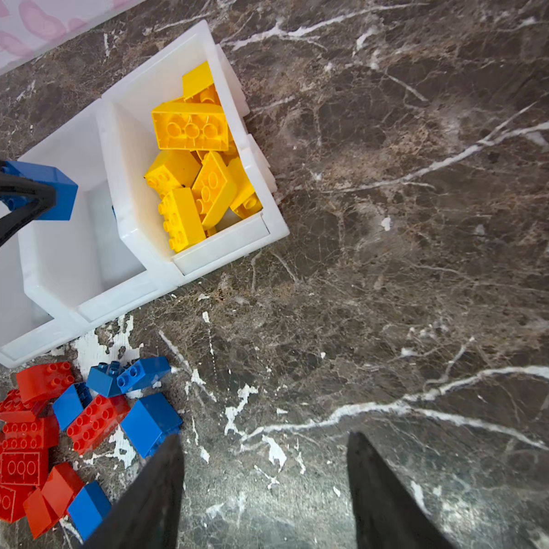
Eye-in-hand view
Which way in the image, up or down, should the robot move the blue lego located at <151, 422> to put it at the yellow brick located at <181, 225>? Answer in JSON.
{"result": "up"}

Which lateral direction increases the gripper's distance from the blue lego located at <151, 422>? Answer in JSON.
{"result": "right"}

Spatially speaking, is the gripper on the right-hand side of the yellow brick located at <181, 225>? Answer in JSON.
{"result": true}

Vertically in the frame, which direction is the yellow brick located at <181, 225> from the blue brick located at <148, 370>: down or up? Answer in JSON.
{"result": "up"}

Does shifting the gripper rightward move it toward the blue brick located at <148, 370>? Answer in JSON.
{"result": false}

